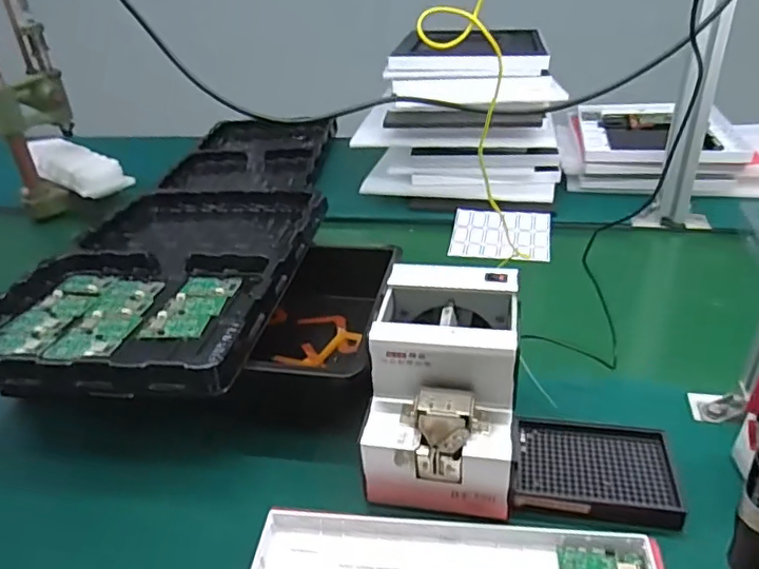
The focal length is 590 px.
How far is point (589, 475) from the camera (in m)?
0.517
